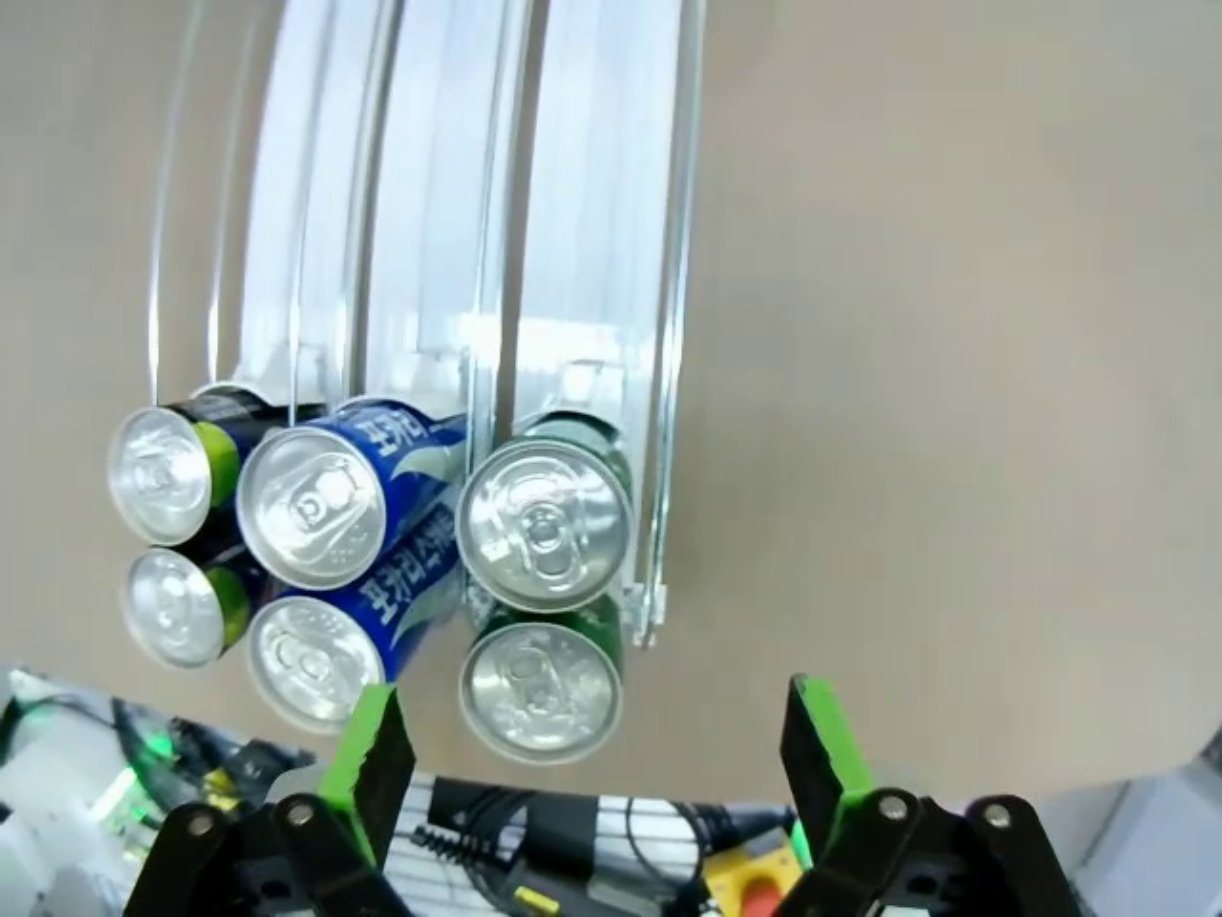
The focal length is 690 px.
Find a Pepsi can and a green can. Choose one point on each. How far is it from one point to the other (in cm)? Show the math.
Pepsi can: pixel (319, 644), depth: about 20.6 cm
Green can: pixel (545, 520), depth: about 19.6 cm
Gap across the image: about 8.6 cm
Depth gap = 20.6 - 19.6 = 1.0 cm
Distance = sqrt(gap across the image^2 + depth gap^2) = sqrt(8.6^2 + 1.0^2) = 8.7 cm
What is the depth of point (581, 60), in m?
0.29
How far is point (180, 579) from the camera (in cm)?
22.2
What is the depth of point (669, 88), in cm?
29.6
